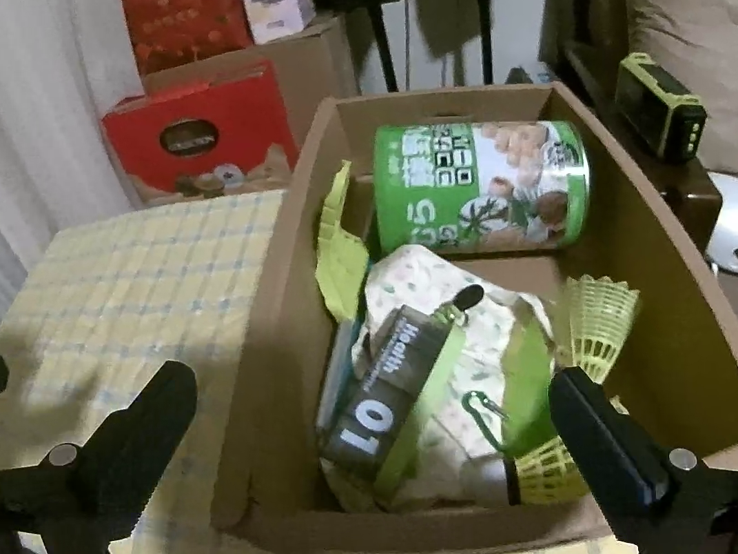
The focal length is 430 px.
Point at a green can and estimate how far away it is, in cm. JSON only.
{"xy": [481, 191], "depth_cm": 26.7}
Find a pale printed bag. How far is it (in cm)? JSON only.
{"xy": [433, 280], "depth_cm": 27.2}
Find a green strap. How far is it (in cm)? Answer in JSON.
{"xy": [425, 406], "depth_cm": 21.1}
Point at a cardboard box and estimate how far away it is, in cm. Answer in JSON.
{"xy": [274, 336], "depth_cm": 19.0}
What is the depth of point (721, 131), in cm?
60.7
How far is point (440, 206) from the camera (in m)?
0.273
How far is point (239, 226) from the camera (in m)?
0.411
